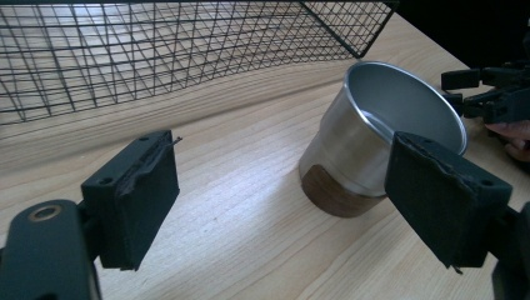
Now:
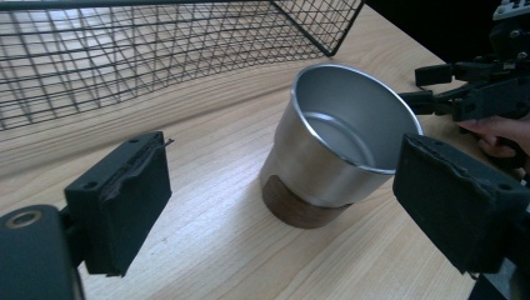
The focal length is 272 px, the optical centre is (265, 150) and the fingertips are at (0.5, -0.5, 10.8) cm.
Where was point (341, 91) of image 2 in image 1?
[384, 89]
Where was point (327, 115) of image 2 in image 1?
[366, 111]
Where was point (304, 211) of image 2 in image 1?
[344, 199]
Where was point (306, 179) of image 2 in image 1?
[352, 166]
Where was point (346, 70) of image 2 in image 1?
[392, 69]
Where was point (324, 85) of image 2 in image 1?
[369, 82]
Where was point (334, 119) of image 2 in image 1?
[372, 115]
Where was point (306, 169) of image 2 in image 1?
[354, 156]
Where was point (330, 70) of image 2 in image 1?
[375, 68]
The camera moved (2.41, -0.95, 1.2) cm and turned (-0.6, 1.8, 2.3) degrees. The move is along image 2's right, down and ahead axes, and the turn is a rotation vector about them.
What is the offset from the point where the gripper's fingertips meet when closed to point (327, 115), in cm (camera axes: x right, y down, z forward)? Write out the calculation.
Match in image 1: (366, 111)
Lens distortion: small
Corrected for the turn = (366, 111) rotated by (0.6, -1.8, -2.3) degrees = (355, 105)
Disparity in x = 355 − 327 = 28 px
Pixels from centre = 355 − 265 = 90 px
Depth = (focal length × move right − pixels from centre × move ahead) / disparity = (272 × 2.41 − 90 × 1.2) / 28 = (655.52 − 108) / 28 = 547.52 / 28 = 19.6 cm
Right of the camera = (x − centre x) × depth / focal length = (327 − 265) × 19.6 / 272 = 4.5 cm
Down from the camera = (y − centre y) × depth / focal length = (115 − 150) × 19.6 / 272 = -2.5 cm
From the fingertips = (right, down, depth) − fingertips = (4.5, -2.5, 19.6) − (0.5, -0.5, 10.8) = (4.0, -2.0, 8.8) cm
Between the fingers? no
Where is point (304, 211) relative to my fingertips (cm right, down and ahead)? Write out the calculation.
Match in image 1: (344, 199)
Lens distortion: small
Corrected for the turn = (344, 199) rotated by (0.6, -1.8, -2.3) degrees = (337, 193)
Disparity in x = 337 − 304 = 33 px
Pixels from centre = 337 − 265 = 72 px
Depth = (focal length × move right − pixels from centre × move ahead) / disparity = (272 × 2.41 − 72 × 1.2) / 33 = (655.52 − 86.4) / 33 = 569.12 / 33 = 17.2 cm
Right of the camera = (x − centre x) × depth / focal length = (304 − 265) × 17.2 / 272 = 2.5 cm
Down from the camera = (y − centre y) × depth / focal length = (211 − 150) × 17.2 / 272 = 3.9 cm
From the fingertips = (right, down, depth) − fingertips = (2.5, 3.9, 17.2) − (0.5, -0.5, 10.8) = (2.0, 4.4, 6.4) cm
Between the fingers? no
